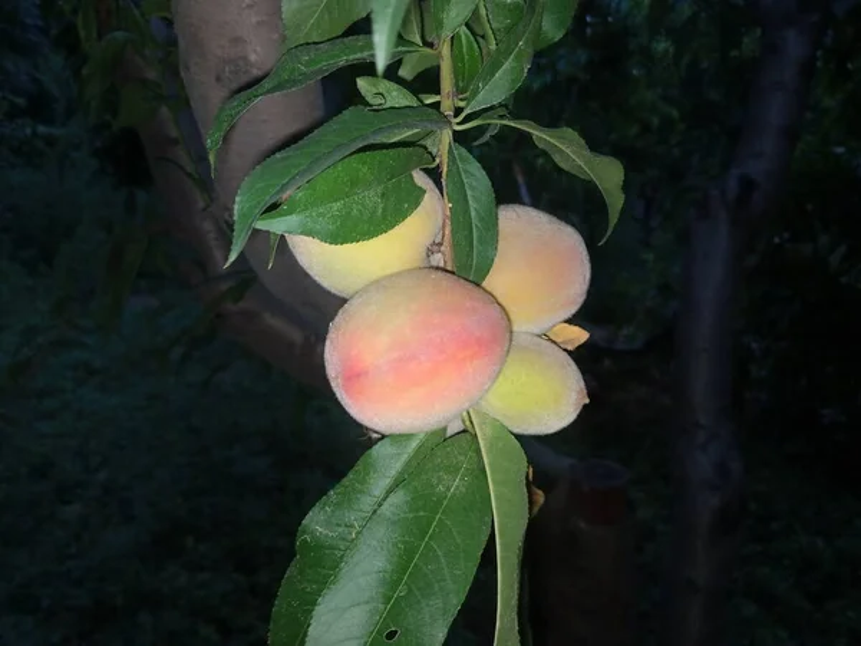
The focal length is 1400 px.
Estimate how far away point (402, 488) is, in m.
0.485
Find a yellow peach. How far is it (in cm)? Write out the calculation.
Pixel: (415, 350)
Edges: (332, 386), (504, 312)
Size in the image = √((504 - 332)² + (386 - 312)²) = 187 px
Actual size ≈ 6.3 cm
Depth = focal length × actual size / size in the image = 1400 × 6.3 / 187 = 47.2 cm
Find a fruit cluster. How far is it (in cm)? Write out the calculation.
Pixel: (454, 323)
Edges: (333, 320), (577, 309)
Size in the image = √((577 - 333)² + (320 - 309)²) = 244 px
Actual size ≈ 8.4 cm
Depth = focal length × actual size / size in the image = 1400 × 8.4 / 244 = 48.2 cm
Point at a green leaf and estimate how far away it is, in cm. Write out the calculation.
Pixel: (322, 157)
Edges: (236, 208), (428, 108)
Size in the image = √((428 - 236)² + (208 - 108)²) = 216 px
Actual size ≈ 6.6 cm
Depth = focal length × actual size / size in the image = 1400 × 6.6 / 216 = 42.8 cm
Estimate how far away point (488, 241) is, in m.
0.479
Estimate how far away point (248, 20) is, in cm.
63.9
